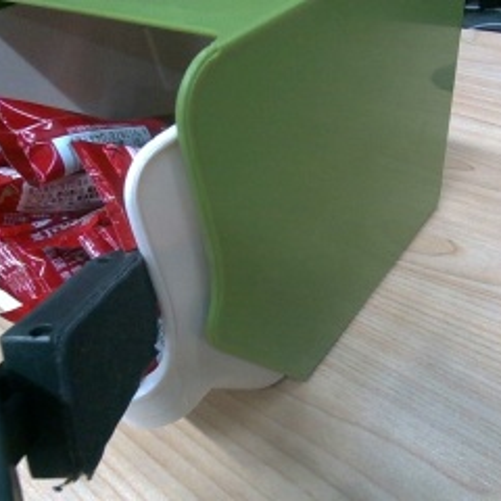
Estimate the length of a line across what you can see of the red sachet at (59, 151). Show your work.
True size ≈ 2.6 cm
Opposite edges: (55, 179), (65, 111)
Apparent size = sqrt((65 - 55)^2 + (179 - 111)^2) = 69 px
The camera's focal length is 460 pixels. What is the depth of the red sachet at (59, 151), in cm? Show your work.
Distance = focal length * true size / apparent size = 460 * 2.6 / 69 = 17.3 cm
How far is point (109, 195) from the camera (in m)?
0.150
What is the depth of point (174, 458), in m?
0.159
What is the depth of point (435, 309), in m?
0.189
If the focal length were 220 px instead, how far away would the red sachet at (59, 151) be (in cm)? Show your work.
Distance = focal length * true size / apparent size = 220 * 2.6 / 69 = 8.3 cm
